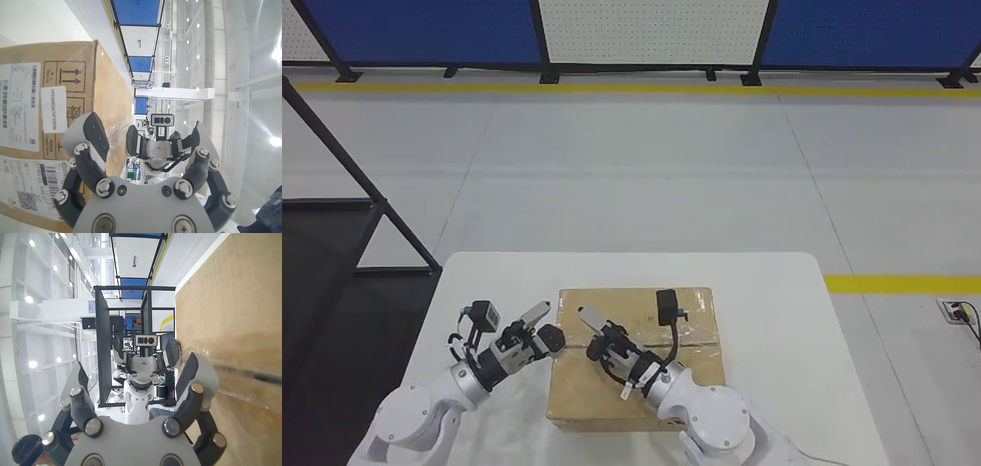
3D distance between the spot at pixel (75, 305) and the tape at (238, 370): 3277 mm.
range to the tape at (238, 370): 79 mm.
sensor-to-spot at pixel (155, 337) distance: 286 mm.
camera depth of the spot at pixel (239, 331): 75 mm.
